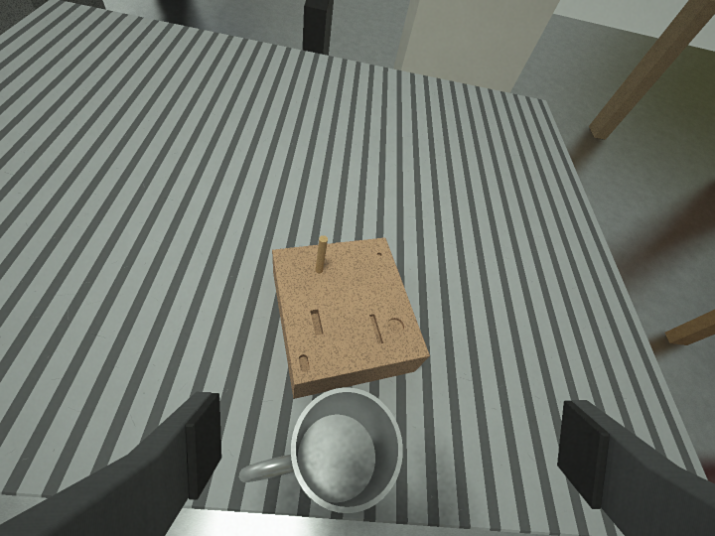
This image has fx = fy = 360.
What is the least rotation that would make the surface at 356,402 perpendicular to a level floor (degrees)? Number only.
2

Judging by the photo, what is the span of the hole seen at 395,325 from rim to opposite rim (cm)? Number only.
2

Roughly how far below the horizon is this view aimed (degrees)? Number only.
55

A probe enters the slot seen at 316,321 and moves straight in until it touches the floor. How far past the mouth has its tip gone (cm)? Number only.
1

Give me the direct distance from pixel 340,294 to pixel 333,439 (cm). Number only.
14

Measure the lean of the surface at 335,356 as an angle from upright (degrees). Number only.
90

